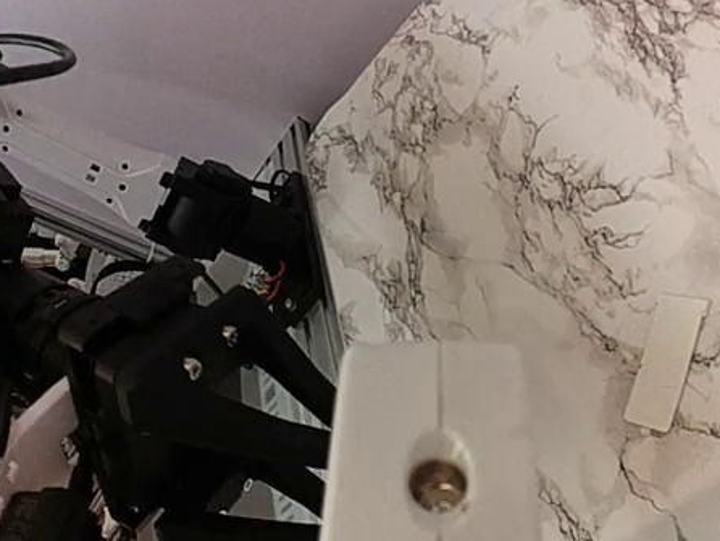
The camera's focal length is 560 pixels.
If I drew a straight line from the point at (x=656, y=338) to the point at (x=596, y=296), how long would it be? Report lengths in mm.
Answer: about 44 mm
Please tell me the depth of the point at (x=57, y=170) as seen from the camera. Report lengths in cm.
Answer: about 43.2 cm
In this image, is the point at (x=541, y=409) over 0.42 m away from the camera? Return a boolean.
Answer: false
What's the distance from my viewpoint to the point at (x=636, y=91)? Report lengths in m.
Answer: about 0.285 m
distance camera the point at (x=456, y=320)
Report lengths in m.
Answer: about 0.342 m
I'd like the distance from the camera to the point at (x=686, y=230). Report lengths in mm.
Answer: about 233 mm
